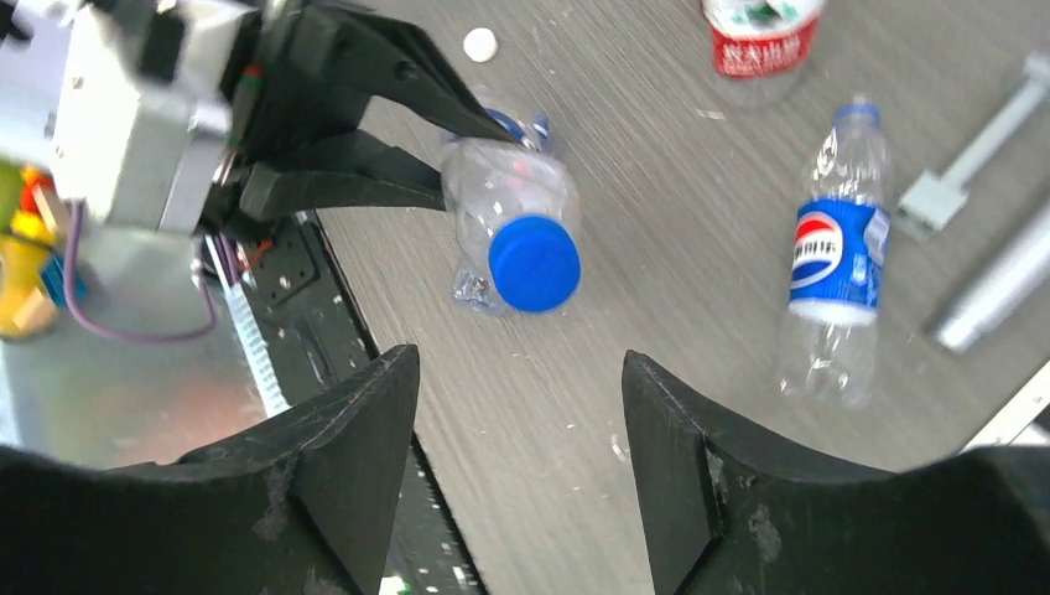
The span of the blue cap at (x=534, y=257) from edge to edge is three centimetres.
A grasp on the bottle at (x=828, y=334) requires a jaw opening of about six centimetres.
The bottle at (x=828, y=334) lies at roughly thirty-five centimetres from the camera.
